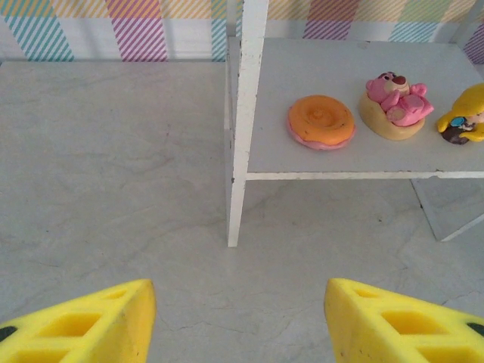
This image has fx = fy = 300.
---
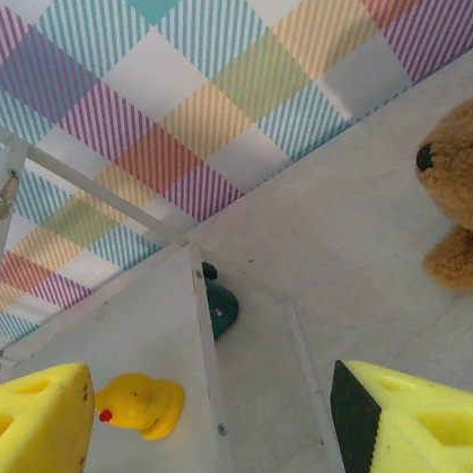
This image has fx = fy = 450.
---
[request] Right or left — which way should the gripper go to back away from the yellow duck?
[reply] right
